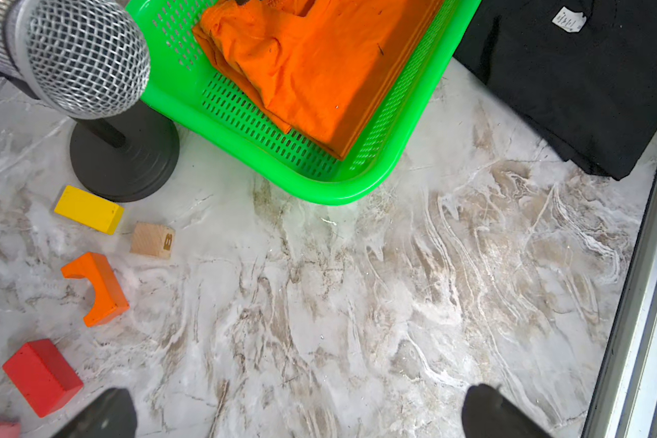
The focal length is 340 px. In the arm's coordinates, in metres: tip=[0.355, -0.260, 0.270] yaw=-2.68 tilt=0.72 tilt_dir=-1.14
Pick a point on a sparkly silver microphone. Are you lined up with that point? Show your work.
Sparkly silver microphone: at (54, 35)
Where the gripper would land if lowered straight down: (296, 329)
Offset right in the image: about -0.095 m
Offset up in the image: about 0.119 m
Image right, in the arm's axes = (cos(yaw), sin(yaw)) = (cos(-2.68), sin(-2.68)) = (-0.895, -0.445)
Image up, in the arm's axes = (-sin(yaw), cos(yaw)) = (0.445, -0.895)
Move = offset right * image right + offset up * image up = -0.095 * (-0.895, -0.445) + 0.119 * (0.445, -0.895) = (0.138, -0.064) m
Goal = tip + move = (0.355, -0.260) + (0.138, -0.064) = (0.493, -0.324) m
Length of the move = sqrt(0.138^2 + (-0.064)^2) = 0.152 m
Lined up (within 0.02 m)? 0.152 >= 0.02, so no
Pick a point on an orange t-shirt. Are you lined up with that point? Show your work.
Orange t-shirt: at (316, 48)
Where the gripper would land if lowered straight down: (296, 329)
Offset right in the image: about 0.022 m
Offset up in the image: about 0.282 m
Image right, in the arm's axes = (cos(yaw), sin(yaw)) = (cos(-2.68), sin(-2.68)) = (-0.895, -0.445)
Image up, in the arm's axes = (-sin(yaw), cos(yaw)) = (0.445, -0.895)
Move = offset right * image right + offset up * image up = 0.022 * (-0.895, -0.445) + 0.282 * (0.445, -0.895) = (0.106, -0.262) m
Goal = tip + move = (0.355, -0.260) + (0.106, -0.262) = (0.461, -0.522) m
Length of the move = sqrt(0.106^2 + (-0.262)^2) = 0.283 m
Lined up (within 0.02 m)? 0.283 >= 0.02, so no
